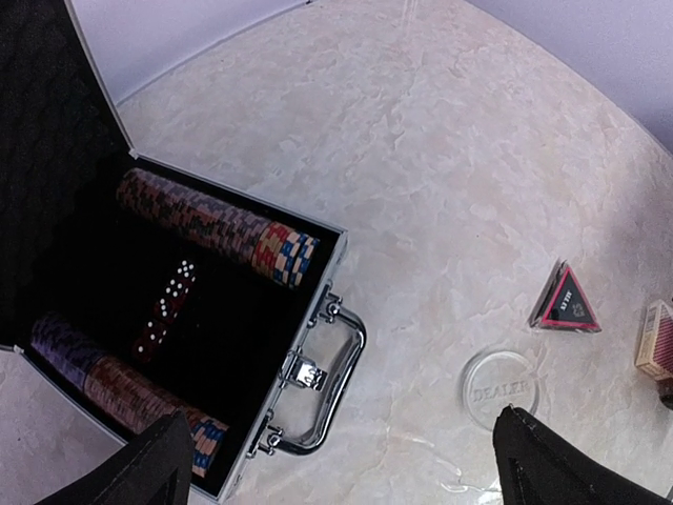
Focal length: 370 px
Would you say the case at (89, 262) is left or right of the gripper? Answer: left
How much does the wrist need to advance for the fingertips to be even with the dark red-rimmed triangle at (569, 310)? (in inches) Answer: around 5.8 in
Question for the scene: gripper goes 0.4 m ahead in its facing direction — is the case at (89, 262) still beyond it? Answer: no
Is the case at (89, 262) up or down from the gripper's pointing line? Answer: down
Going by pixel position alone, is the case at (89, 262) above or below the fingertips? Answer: above
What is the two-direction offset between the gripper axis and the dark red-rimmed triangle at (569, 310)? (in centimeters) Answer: 18.7 cm right; 6.9 cm down
